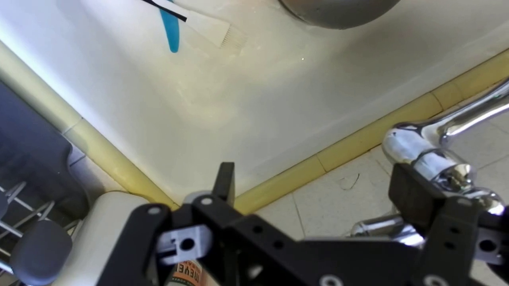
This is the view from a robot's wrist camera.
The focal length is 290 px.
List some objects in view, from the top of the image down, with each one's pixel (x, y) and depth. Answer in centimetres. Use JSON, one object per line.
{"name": "white brush", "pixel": [221, 33], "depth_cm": 43.1}
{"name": "white sink", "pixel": [296, 89], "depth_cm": 45.1}
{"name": "chrome faucet", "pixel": [423, 145], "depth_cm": 18.4}
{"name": "dish rack", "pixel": [42, 204], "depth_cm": 30.1}
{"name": "white plastic container", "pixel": [94, 242], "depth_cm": 27.7}

